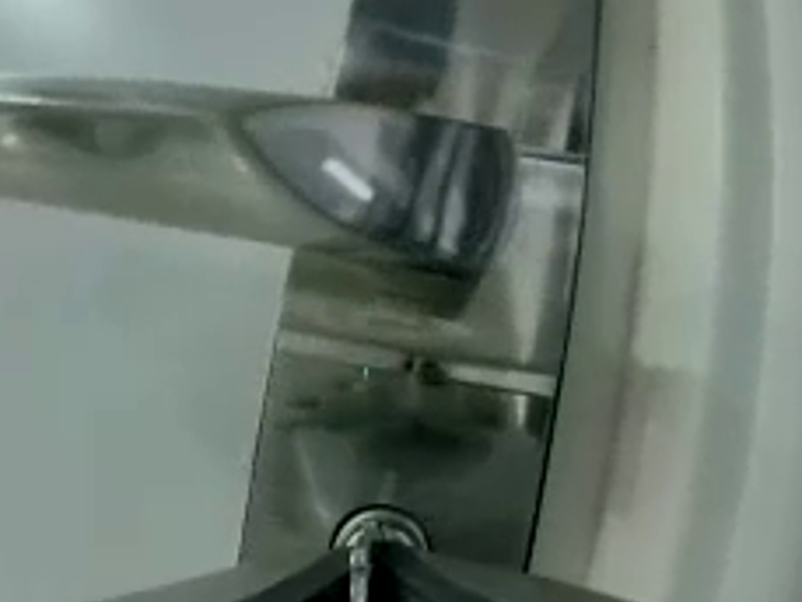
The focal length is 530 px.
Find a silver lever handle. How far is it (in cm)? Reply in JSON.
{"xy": [362, 183], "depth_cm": 6.3}
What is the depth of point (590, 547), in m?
0.109
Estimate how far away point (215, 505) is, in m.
0.124
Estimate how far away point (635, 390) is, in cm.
11.0
